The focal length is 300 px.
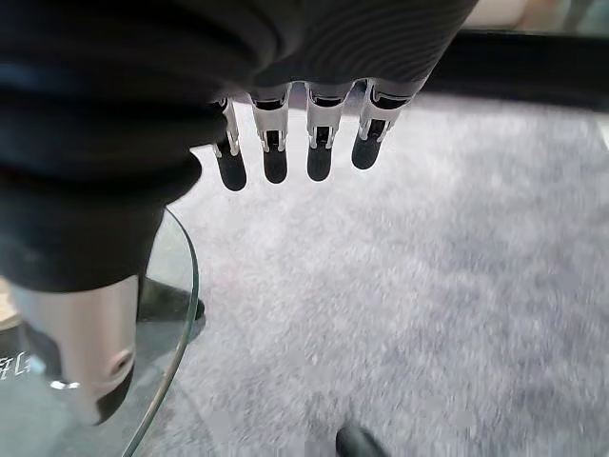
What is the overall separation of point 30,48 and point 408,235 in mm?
821

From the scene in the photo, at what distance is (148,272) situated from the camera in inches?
12.75

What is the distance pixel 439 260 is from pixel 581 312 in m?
0.289

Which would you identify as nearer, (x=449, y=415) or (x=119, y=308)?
(x=119, y=308)

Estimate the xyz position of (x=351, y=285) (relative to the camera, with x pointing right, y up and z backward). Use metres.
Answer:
(0.144, -0.101, -0.722)

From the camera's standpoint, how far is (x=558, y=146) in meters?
0.926

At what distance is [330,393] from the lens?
1.956 feet

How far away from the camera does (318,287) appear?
2.389ft

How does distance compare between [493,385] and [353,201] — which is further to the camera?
[353,201]

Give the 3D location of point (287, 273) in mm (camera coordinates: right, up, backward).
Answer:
(-9, -78, -758)

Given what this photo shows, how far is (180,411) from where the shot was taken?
611 mm

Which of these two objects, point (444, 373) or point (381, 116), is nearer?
point (381, 116)

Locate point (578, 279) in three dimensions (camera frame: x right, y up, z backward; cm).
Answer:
(63.8, -8.2, -67.4)

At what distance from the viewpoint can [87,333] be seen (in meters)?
0.098

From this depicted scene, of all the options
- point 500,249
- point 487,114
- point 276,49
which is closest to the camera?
point 276,49

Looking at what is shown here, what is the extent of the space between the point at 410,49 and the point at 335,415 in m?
0.627

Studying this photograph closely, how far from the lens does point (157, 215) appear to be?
0.072m

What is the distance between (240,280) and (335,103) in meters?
0.656

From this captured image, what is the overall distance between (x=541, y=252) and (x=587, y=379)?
28.7 cm

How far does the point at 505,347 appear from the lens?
1.993ft

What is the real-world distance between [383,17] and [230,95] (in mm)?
37

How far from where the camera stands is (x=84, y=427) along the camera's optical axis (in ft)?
0.839

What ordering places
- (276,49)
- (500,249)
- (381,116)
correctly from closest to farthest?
(276,49) < (381,116) < (500,249)
